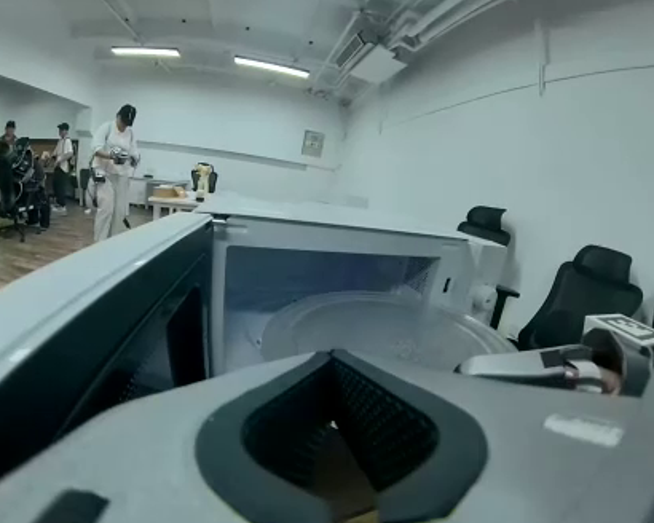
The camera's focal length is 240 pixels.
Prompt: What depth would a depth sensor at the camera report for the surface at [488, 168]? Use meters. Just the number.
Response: 1.78

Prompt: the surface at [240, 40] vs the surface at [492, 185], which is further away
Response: surface at [240, 40]

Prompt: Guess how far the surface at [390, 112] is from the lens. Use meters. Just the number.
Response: 3.28

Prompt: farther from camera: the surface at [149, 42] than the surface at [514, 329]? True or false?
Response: True.

